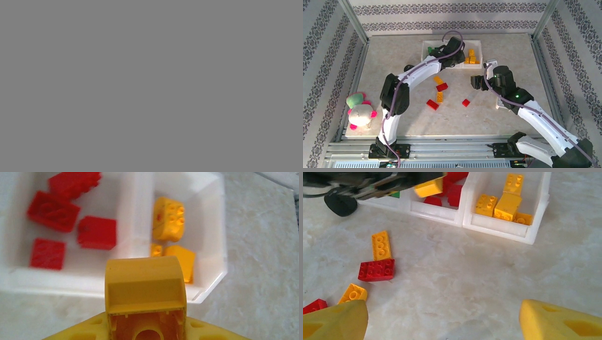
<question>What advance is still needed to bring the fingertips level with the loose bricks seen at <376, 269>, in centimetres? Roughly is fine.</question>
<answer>21 cm</answer>
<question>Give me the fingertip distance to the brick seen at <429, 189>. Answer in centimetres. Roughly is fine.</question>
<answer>16 cm</answer>
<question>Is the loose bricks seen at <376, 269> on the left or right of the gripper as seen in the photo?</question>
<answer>left</answer>
